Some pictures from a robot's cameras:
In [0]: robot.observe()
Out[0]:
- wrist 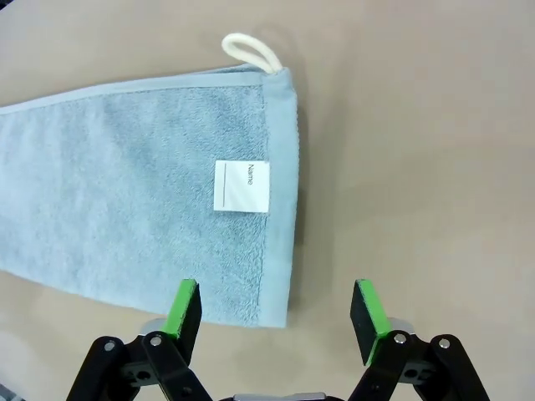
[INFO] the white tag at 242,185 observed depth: 187 mm
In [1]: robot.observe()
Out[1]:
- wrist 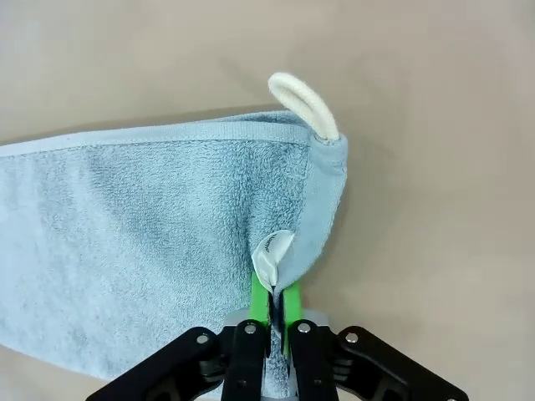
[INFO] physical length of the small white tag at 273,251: 24 mm
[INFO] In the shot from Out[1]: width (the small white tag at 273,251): 12 mm
